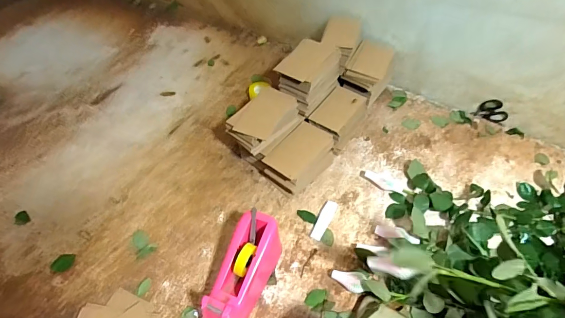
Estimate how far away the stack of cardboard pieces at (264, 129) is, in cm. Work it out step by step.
Edges: (239, 144), (293, 96)
True size ≈ 15.8 cm
Apparent size = √((293 − 239)² + (144 − 96)²) = 72 px
Focal length ≈ 360 px
Depth = focal length × true size / apparent size = 360 × 15.8 / 72 = 79.0 cm
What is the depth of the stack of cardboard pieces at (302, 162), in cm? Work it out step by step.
Edges: (276, 181), (329, 133)
True size ≈ 15.7 cm
Apparent size = √((329 − 276)² + (181 − 133)²) = 72 px
Depth = focal length × true size / apparent size = 360 × 15.7 / 72 = 78.5 cm
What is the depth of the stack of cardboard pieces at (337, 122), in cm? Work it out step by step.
Edges: (339, 86), (336, 151)
True size ≈ 15.6 cm
Apparent size = √((339 − 336)² + (151 − 86)²) = 65 px
Depth = focal length × true size / apparent size = 360 × 15.6 / 65 = 86.4 cm
